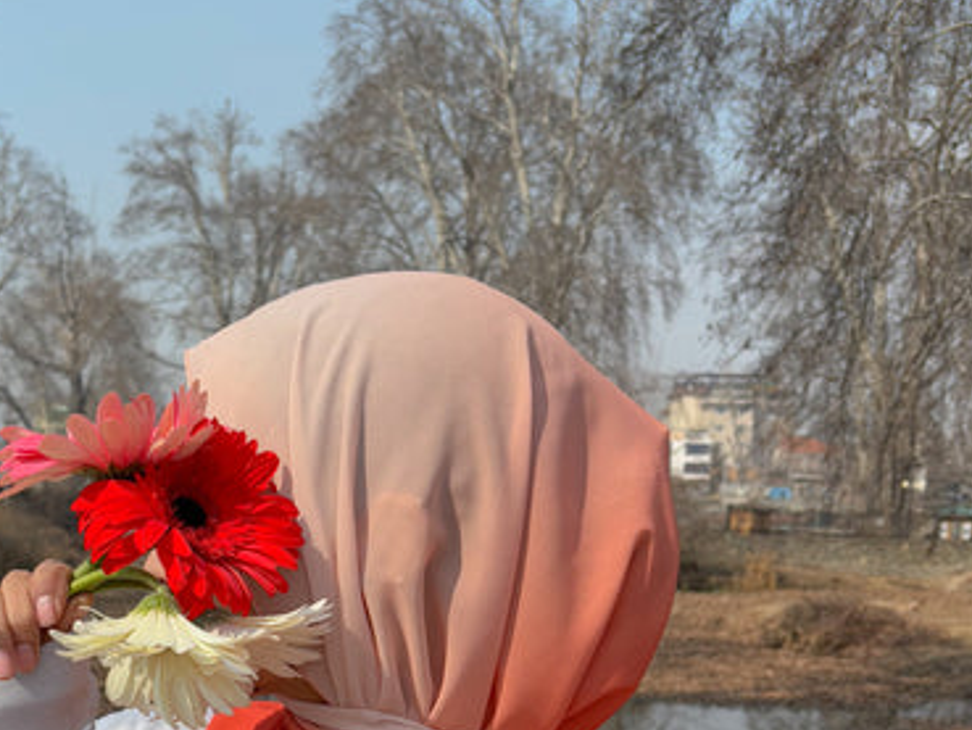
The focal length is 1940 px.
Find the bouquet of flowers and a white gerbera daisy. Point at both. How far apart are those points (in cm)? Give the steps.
Bouquet of flowers: pixel (135, 652), depth ≈ 81.3 cm
White gerbera daisy: pixel (190, 657), depth ≈ 81.6 cm
Gap in the image plane ≈ 2.3 cm
Depth gap = 81.6 - 81.3 = 0.3 cm
Distance = sqrt(gap in the image plane^2 + depth gap^2) = sqrt(2.3^2 + 0.3^2) = 2.3 cm
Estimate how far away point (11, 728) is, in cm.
88.6
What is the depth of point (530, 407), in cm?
91.3
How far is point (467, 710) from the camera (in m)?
0.939
